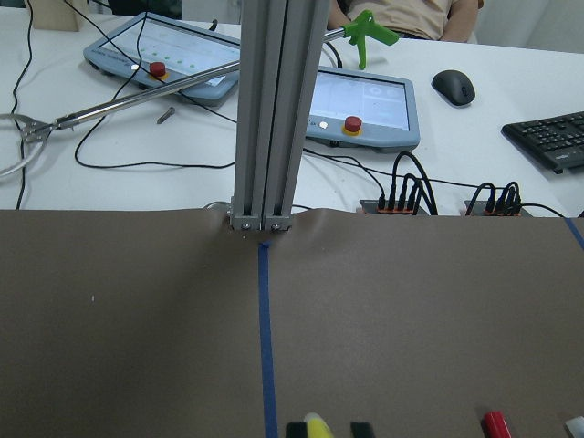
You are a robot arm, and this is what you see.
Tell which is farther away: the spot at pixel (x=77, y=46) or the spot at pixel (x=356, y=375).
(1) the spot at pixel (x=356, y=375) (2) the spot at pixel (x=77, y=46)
2
